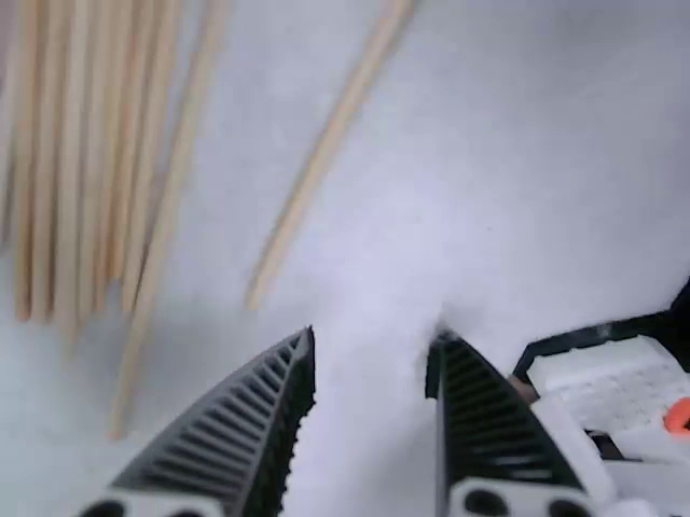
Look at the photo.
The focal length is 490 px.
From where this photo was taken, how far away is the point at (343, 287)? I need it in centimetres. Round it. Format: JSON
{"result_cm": 19}
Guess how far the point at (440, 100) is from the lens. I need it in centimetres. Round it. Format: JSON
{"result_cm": 16}
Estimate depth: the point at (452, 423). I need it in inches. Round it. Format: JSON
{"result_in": 4}
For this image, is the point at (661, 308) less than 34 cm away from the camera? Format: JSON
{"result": true}
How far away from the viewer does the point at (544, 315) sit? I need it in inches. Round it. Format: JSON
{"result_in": 8}
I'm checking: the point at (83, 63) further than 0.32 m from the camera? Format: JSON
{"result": false}
